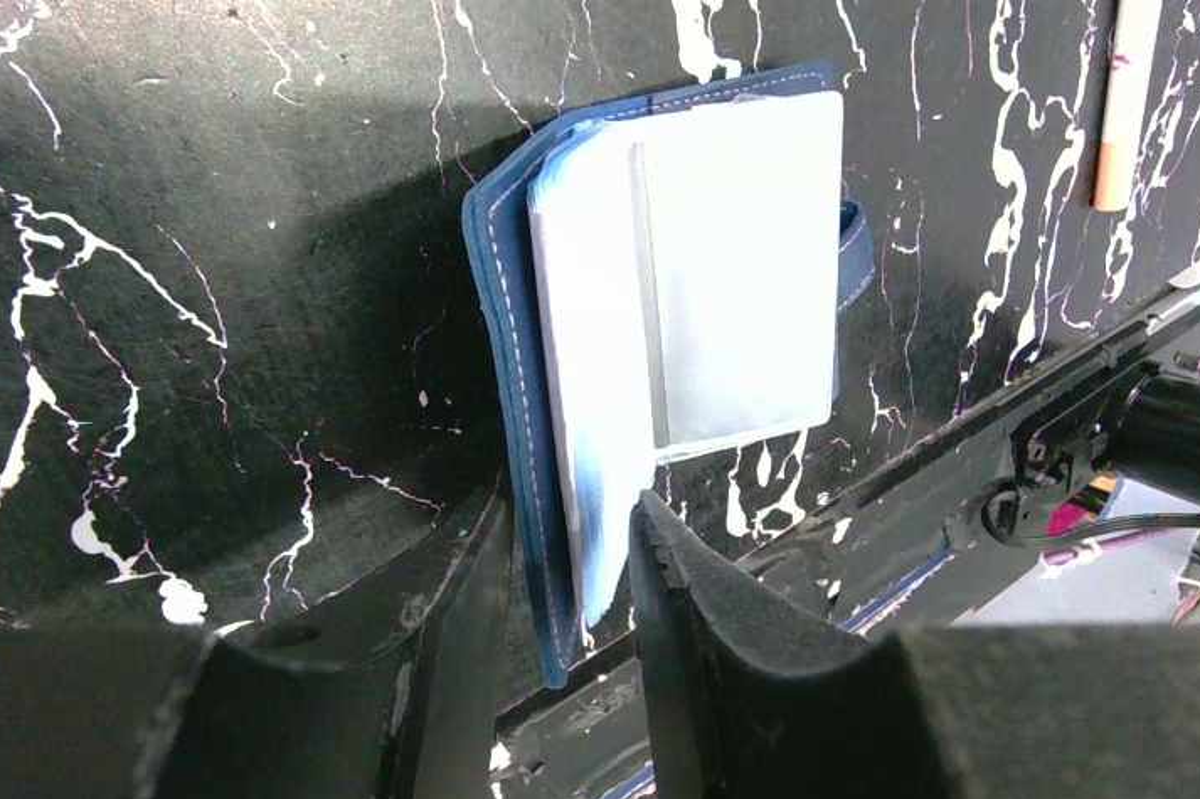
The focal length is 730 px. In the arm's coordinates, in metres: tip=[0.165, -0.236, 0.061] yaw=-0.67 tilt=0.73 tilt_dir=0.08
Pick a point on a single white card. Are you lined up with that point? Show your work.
Single white card: at (746, 269)
Going straight down, the gripper lands at: (566, 497)
Gap right in the image ≈ 0.072 m
Gap up in the image ≈ 0.034 m
Image right, in the arm's axes = (cos(yaw), sin(yaw)) = (cos(-0.67), sin(-0.67)) = (0.784, -0.621)
Image up, in the arm's axes = (-sin(yaw), cos(yaw)) = (0.621, 0.784)
Move = gap right × image right + gap up × image up = 0.072 × (0.784, -0.621) + 0.034 × (0.621, 0.784) = (0.078, -0.018) m
Target = tip + move = (0.165, -0.236) + (0.078, -0.018) = (0.243, -0.254) m
Distance to move = √(0.078² + (-0.018)²) = 0.080 m
Lined up (within 0.02 m)? 0.080 ≥ 0.02, so no
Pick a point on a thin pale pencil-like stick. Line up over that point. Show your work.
Thin pale pencil-like stick: at (1125, 101)
Going straight down, the gripper lands at: (566, 497)
Gap right in the image ≈ 0.291 m
Gap up in the image ≈ 0.077 m
Image right, in the arm's axes = (cos(yaw), sin(yaw)) = (cos(-0.67), sin(-0.67)) = (0.784, -0.621)
Image up, in the arm's axes = (-sin(yaw), cos(yaw)) = (0.621, 0.784)
Move = gap right × image right + gap up × image up = 0.291 × (0.784, -0.621) + 0.077 × (0.621, 0.784) = (0.276, -0.120) m
Target = tip + move = (0.165, -0.236) + (0.276, -0.120) = (0.441, -0.356) m
Distance to move = √(0.276² + (-0.120)²) = 0.301 m
Lined up before moving (within 0.02 m)? 0.301 ≥ 0.02, so no
